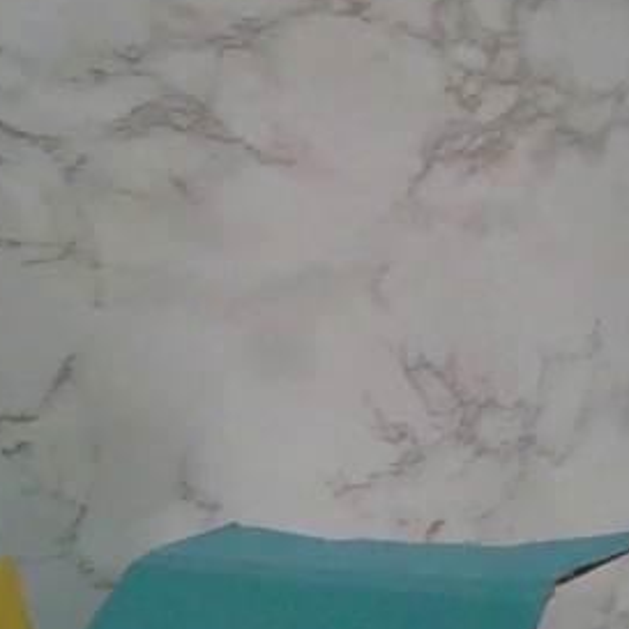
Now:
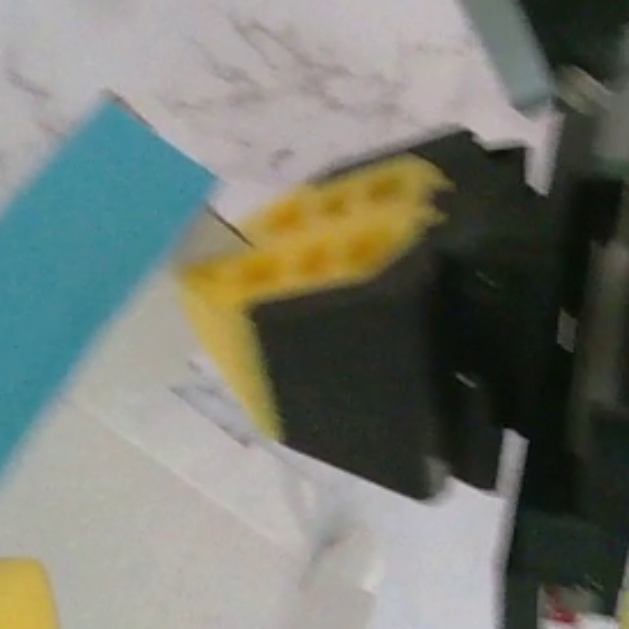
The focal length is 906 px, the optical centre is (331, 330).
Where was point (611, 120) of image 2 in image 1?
out of view
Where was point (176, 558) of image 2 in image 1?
out of view
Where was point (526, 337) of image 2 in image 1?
out of view
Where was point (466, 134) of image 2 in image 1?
out of view
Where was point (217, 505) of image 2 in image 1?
out of view
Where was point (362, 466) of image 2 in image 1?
out of view
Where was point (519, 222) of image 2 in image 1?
out of view
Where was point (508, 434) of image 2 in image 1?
out of view
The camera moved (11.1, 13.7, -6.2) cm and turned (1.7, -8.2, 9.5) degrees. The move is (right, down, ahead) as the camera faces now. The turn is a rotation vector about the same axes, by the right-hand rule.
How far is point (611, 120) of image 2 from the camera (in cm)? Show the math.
In image 1: out of view, so can't triangulate
Estimated depth ~ 16.7 cm
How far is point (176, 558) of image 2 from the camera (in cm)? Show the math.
In image 1: out of view, so can't triangulate
Estimated depth ~ 29.2 cm
